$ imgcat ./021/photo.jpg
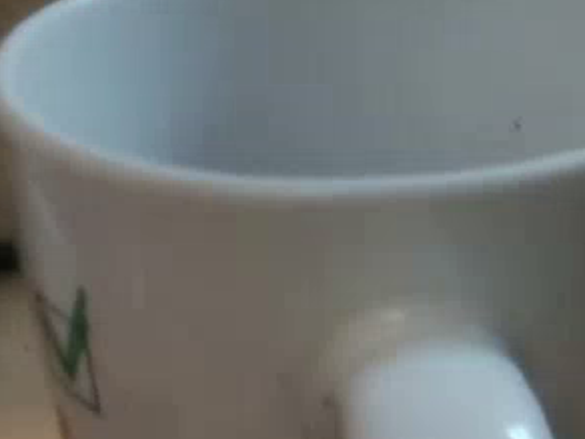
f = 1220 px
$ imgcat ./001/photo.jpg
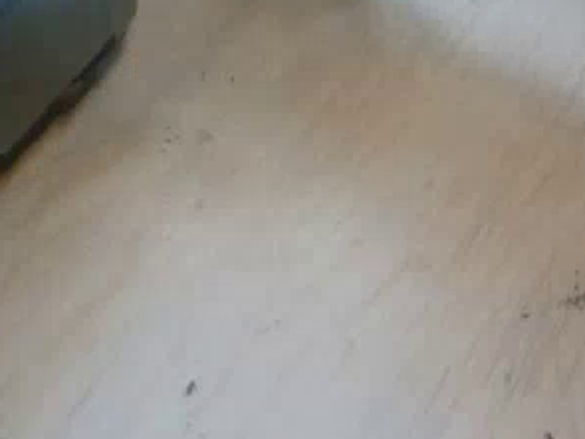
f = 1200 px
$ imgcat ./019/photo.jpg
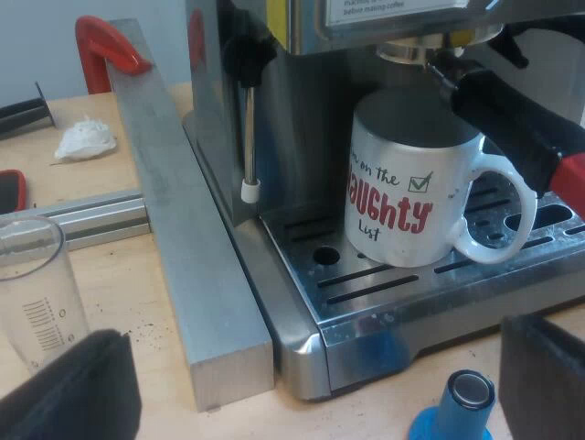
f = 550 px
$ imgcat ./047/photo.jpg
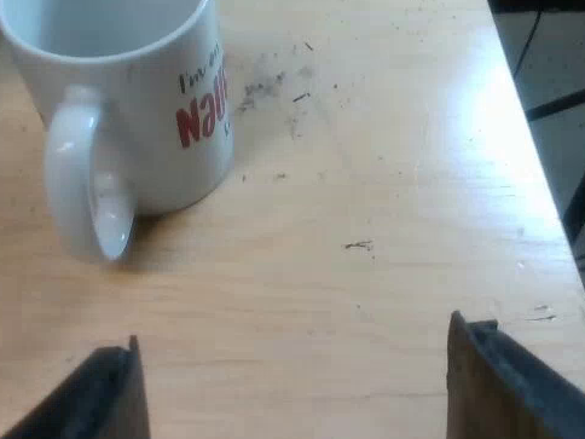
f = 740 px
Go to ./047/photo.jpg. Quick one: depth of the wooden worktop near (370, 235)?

It's roughly 13 inches from the lens.

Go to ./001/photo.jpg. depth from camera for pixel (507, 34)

Maybe 15 inches.

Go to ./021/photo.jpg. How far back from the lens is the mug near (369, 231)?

It's roughly 4 inches from the lens.

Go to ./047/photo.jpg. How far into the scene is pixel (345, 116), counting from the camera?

Close to 15 inches.

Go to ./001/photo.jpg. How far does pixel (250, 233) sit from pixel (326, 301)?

It comes to 1 inch.

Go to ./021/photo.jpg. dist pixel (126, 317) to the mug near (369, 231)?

Best guess: 1 inch.

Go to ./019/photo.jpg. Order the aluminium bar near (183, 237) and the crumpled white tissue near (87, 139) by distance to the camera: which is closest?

Pretty sure it's the aluminium bar.

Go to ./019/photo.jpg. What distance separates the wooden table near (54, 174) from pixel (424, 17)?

They're about 16 inches apart.

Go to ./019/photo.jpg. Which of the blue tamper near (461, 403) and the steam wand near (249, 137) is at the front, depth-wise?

Looks like the blue tamper.

